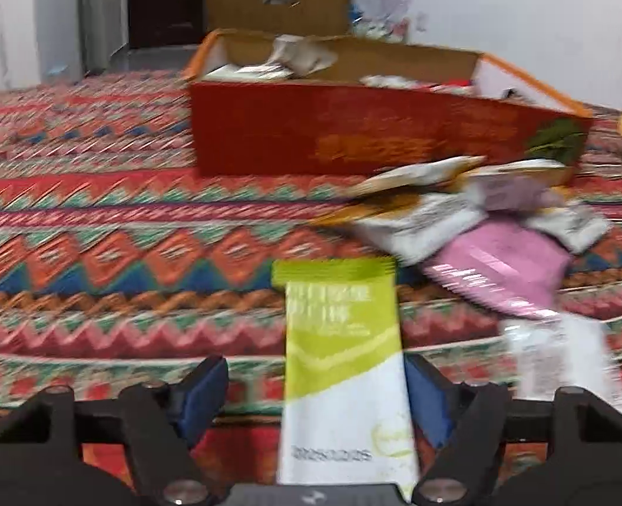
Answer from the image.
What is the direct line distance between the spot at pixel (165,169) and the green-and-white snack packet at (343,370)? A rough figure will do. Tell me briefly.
The distance is about 0.21 meters.
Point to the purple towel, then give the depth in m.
I can't tell, because I don't see any purple towel.
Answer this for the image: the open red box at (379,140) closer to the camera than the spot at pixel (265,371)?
no
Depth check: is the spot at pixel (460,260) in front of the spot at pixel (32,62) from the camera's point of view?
yes
